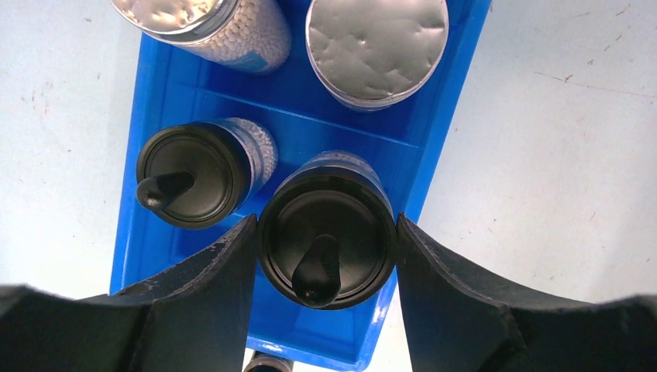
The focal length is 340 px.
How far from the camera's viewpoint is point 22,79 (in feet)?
0.977

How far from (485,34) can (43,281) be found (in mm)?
484

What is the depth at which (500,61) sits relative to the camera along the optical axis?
27.6 centimetres

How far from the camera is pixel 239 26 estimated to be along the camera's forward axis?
16.0 cm

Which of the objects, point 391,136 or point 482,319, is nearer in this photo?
point 482,319

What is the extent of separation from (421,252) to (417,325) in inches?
1.02

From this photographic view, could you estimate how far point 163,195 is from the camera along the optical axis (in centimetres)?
15.6

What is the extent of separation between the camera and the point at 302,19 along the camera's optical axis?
271mm

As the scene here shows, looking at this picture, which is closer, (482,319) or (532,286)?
(482,319)

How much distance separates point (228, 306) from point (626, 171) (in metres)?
0.352

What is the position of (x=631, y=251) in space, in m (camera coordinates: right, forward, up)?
(0.278, 0.306, -0.060)

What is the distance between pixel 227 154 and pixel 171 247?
0.169m

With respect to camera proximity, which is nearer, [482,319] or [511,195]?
[482,319]

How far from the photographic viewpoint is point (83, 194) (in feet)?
1.047

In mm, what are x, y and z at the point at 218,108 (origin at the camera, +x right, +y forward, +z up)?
(-96, 286, 67)

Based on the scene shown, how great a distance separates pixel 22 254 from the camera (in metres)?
0.336

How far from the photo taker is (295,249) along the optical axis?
0.141 metres

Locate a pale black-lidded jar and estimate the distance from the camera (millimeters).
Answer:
(193, 185), 190 millimeters
